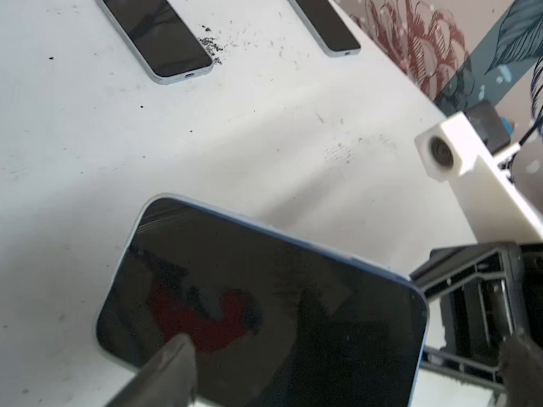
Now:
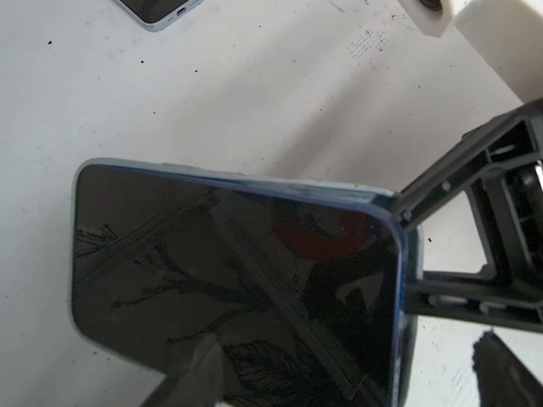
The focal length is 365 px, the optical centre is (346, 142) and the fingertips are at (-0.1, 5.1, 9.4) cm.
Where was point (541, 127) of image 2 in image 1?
[505, 258]
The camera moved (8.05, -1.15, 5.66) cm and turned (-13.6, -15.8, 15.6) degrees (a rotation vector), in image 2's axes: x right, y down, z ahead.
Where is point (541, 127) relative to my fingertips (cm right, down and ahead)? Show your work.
Same point in image 1: (505, 258)
Lens distortion: small
With the camera's turn undone = (505, 258) rotated by (13.6, 15.8, -15.6) degrees = (654, 113)
Shift in x = 654 − 541 = 113 px
Pixels from centre = 654 − 346 = 308 px
Depth = (focal length × move right − pixels from centre × move ahead) ÷ shift = (365 × 8.05 − 308 × 5.66) ÷ 113 = (2938.25 − 1743.28) ÷ 113 = 1194.97 ÷ 113 = 10.6 cm
Right of the camera = (x − centre x) × depth ÷ focal length = (541 − 346) × 10.6 ÷ 365 = 5.7 cm
Down from the camera = (y − centre y) × depth ÷ focal length = (127 − 142) × 10.6 ÷ 365 = -0.4 cm
From the fingertips = (right, down, depth) − fingertips = (5.7, -0.4, 10.6) − (-0.1, 5.1, 9.4) = (5.8, -5.5, 1.2) cm
Between the fingers? no
